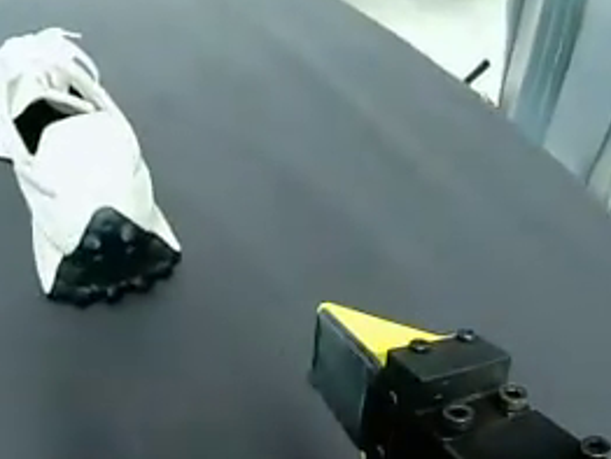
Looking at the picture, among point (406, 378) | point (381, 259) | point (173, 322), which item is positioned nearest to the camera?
point (406, 378)

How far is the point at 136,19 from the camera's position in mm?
546

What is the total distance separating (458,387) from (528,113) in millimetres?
760

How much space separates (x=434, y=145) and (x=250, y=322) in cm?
23.4

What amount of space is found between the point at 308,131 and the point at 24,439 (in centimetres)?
32.1

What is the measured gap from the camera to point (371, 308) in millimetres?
310

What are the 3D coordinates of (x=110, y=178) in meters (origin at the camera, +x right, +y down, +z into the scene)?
(-0.102, -0.026, 0.244)

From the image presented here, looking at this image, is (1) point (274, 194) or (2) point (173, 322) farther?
(1) point (274, 194)

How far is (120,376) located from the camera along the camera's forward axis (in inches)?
10.05

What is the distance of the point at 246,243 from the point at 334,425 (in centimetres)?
13.8

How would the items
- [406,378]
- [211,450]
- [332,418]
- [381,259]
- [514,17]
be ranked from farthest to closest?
[514,17], [381,259], [332,418], [211,450], [406,378]

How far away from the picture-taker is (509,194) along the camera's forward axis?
1.289 feet

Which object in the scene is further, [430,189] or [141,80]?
[141,80]

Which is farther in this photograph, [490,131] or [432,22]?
[432,22]

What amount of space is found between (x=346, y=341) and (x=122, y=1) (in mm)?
631

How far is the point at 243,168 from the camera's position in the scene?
1.252ft

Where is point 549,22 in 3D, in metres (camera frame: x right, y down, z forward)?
(0.387, -0.269, 0.629)

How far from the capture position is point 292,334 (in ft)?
0.958

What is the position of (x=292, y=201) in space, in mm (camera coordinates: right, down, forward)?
(-10, -20, 363)

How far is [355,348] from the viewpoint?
10.3 cm

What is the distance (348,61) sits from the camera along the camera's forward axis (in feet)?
1.664

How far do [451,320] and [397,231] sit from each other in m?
0.079

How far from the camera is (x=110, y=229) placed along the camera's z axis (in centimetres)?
24.0
